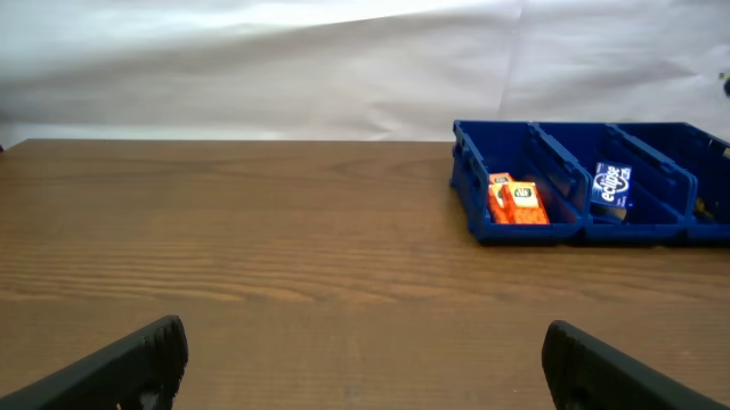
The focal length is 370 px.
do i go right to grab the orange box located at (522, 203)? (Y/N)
Y

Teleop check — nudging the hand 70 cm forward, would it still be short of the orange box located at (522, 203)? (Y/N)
N

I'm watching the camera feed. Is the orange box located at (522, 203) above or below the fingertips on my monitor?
above

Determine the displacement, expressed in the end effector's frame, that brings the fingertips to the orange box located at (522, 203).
right by 15.4 cm / down by 9.5 cm / forward by 28.4 cm

